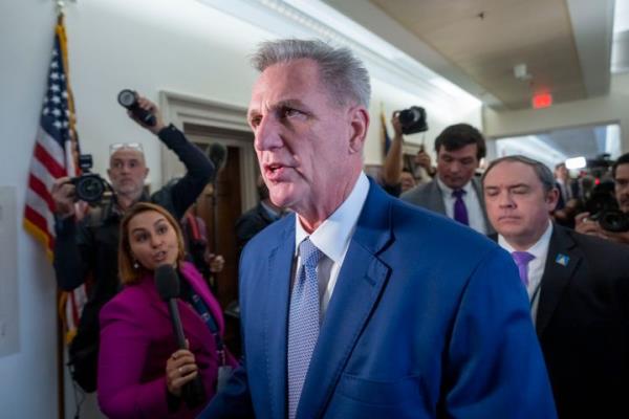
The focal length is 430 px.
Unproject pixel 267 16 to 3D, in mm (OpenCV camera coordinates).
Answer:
(-384, -1594, 3561)

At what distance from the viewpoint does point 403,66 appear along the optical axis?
17.8 feet

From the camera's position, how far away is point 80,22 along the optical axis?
2.39 metres

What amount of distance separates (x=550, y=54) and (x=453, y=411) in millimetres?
4822

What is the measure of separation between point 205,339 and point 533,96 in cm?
625

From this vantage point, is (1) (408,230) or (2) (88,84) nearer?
(1) (408,230)

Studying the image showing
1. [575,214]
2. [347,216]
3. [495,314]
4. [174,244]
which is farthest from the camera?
[575,214]

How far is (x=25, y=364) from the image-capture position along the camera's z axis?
2105 millimetres

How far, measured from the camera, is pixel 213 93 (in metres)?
3.14

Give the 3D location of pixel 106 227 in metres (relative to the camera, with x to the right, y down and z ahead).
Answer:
(-1.01, 0.09, 2.10)

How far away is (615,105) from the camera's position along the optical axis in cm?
650

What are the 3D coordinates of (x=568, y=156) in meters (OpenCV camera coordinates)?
(9.05, -1.88, 15.38)

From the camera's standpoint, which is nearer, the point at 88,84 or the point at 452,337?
the point at 452,337

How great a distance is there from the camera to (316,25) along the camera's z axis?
3959mm

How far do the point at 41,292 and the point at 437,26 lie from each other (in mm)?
3353

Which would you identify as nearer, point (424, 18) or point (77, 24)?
point (77, 24)

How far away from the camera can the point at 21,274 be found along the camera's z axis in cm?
212

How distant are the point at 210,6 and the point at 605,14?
3.12m

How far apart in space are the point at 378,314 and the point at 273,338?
0.25 metres

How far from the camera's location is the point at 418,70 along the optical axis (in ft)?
18.6

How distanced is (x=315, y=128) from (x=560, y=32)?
4059 millimetres

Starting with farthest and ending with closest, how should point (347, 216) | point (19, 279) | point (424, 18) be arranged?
point (424, 18) > point (19, 279) > point (347, 216)

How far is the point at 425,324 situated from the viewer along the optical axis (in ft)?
2.27
